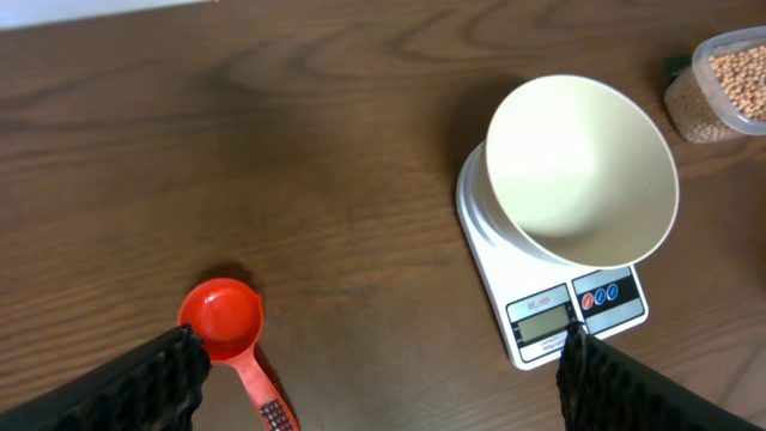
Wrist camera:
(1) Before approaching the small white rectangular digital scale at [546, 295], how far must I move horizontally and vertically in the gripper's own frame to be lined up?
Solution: 0.149m right, then 0.153m down
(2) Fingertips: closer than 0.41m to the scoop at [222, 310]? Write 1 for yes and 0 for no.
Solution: 1
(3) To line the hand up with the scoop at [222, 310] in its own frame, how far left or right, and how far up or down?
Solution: 0.137m left, then 0.141m down
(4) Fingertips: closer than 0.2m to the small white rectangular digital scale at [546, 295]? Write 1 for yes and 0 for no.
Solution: 0
